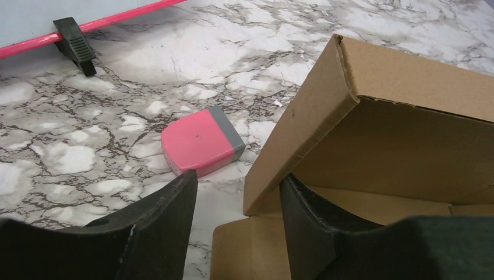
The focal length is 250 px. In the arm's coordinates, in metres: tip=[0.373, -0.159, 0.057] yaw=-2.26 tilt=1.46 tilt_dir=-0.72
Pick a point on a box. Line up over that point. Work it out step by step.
Box: pixel (381, 137)
Going straight down, the gripper lands at: (223, 200)
Error right in the image ≈ 0.068 m
Error up in the image ≈ 0.009 m
Image right, in the arm's axes = (cos(yaw), sin(yaw)) = (cos(-2.26), sin(-2.26)) = (-0.636, -0.772)
Image up, in the arm's axes = (-sin(yaw), cos(yaw)) = (0.772, -0.636)
Move = error right × image right + error up × image up = 0.068 × (-0.636, -0.772) + 0.009 × (0.772, -0.636) = (-0.036, -0.058) m
New position = tip + move = (0.373, -0.159) + (-0.036, -0.058) = (0.337, -0.217) m
Distance to move = √((-0.036)² + (-0.058)²) = 0.068 m
Lined up to begin with (within 0.02 m)? 0.068 ≥ 0.02, so no
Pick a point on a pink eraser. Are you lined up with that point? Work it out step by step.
Pink eraser: pixel (203, 145)
Going straight down, the gripper lands at: (223, 200)
Error right in the image ≈ -0.020 m
Error up in the image ≈ 0.030 m
Image right, in the arm's axes = (cos(yaw), sin(yaw)) = (cos(-2.26), sin(-2.26)) = (-0.636, -0.772)
Image up, in the arm's axes = (-sin(yaw), cos(yaw)) = (0.772, -0.636)
Move = error right × image right + error up × image up = -0.020 × (-0.636, -0.772) + 0.030 × (0.772, -0.636) = (0.036, -0.004) m
New position = tip + move = (0.373, -0.159) + (0.036, -0.004) = (0.409, -0.163) m
Distance to move = √(0.036² + (-0.004)²) = 0.036 m
Lined up (within 0.02 m)? 0.036 ≥ 0.02, so no
